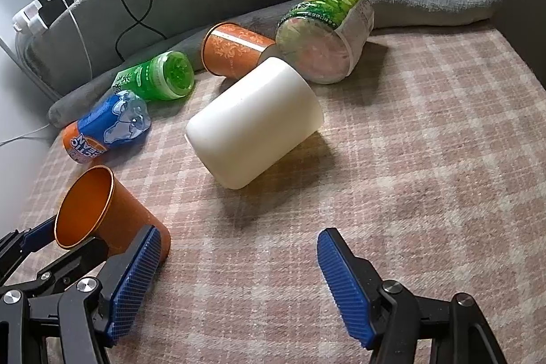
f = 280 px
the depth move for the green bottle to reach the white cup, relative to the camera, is closer
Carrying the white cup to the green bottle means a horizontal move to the left in the frame.
